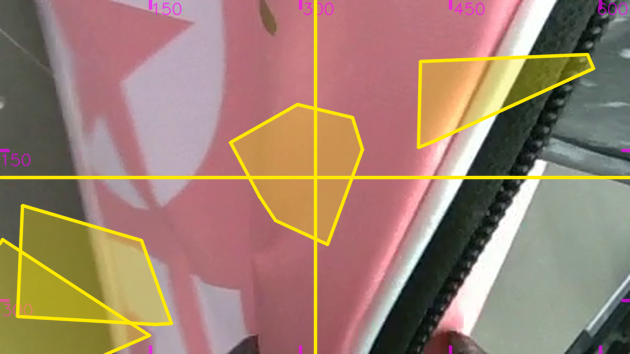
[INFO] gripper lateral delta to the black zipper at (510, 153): 2.4 cm right
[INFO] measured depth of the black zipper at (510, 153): 10.0 cm
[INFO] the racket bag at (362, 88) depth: 10.9 cm
